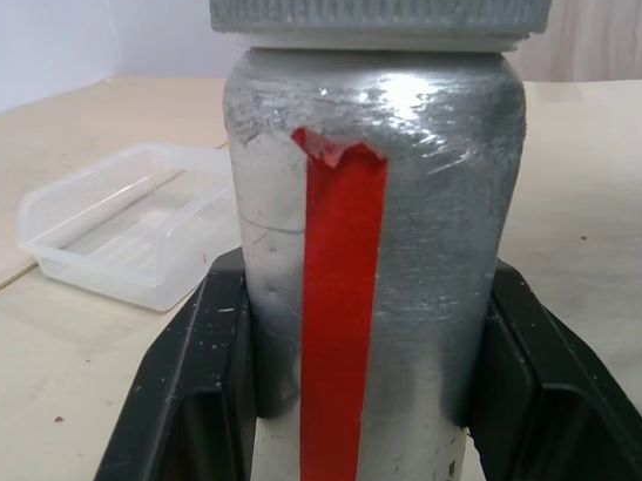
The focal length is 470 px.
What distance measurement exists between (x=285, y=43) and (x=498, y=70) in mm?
28

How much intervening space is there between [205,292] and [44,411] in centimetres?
14.5

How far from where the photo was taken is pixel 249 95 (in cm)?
6.1

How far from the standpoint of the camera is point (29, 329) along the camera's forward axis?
0.702ft

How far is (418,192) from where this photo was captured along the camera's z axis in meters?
0.057

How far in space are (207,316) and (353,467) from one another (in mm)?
32

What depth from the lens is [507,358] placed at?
2.61 inches

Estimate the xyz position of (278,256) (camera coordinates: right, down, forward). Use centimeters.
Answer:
(-0.6, 0.2, 6.5)

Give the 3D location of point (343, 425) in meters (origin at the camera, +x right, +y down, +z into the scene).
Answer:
(0.003, 0.027, 0.067)

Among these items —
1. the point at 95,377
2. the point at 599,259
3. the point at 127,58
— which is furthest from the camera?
the point at 127,58

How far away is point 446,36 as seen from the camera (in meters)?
0.055

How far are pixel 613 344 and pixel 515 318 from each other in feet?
0.496

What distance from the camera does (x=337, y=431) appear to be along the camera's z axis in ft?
0.221

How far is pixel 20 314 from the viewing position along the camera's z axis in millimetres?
223

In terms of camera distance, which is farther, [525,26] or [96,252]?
[96,252]

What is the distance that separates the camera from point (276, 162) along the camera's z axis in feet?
0.198

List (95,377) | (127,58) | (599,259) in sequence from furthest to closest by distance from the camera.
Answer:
(127,58)
(599,259)
(95,377)

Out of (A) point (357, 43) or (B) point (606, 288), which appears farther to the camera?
(B) point (606, 288)

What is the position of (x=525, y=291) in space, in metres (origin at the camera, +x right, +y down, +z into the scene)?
(0.033, 0.008, 0.075)

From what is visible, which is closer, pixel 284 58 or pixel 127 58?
pixel 284 58

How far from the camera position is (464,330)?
0.223ft
